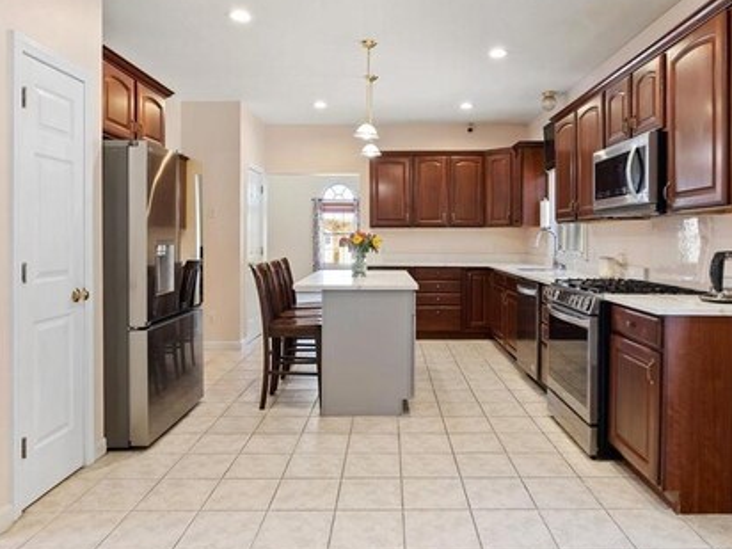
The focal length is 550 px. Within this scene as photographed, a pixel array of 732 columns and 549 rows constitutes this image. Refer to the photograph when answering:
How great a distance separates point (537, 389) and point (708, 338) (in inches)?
85.0

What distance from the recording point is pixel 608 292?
3.03 meters

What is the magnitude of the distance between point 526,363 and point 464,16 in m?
2.79

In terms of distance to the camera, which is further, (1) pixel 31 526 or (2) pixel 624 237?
(2) pixel 624 237

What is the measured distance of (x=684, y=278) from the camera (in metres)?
3.27

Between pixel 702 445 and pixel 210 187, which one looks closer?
pixel 702 445

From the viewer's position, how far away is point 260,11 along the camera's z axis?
353 cm

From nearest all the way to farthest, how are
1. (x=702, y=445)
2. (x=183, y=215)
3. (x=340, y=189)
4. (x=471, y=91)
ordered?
(x=702, y=445), (x=183, y=215), (x=471, y=91), (x=340, y=189)

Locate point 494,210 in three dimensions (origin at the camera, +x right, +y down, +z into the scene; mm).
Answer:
(1587, -791, 6587)

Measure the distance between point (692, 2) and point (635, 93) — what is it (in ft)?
2.26

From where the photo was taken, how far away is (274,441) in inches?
134

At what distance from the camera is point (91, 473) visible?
299 centimetres

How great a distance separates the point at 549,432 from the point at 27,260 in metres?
3.02

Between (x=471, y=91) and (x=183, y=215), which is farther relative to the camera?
(x=471, y=91)

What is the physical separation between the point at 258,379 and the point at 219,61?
274 cm

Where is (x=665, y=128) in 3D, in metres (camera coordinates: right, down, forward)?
(1.60, -0.78, 2.80)

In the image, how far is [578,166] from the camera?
412 centimetres

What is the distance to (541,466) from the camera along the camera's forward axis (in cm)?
295

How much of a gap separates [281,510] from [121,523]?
671 mm

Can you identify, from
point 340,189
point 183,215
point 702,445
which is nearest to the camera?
point 702,445

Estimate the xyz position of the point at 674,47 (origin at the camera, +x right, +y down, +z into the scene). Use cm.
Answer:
(159, -117, 267)

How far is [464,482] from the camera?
2773 mm

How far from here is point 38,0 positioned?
2548mm
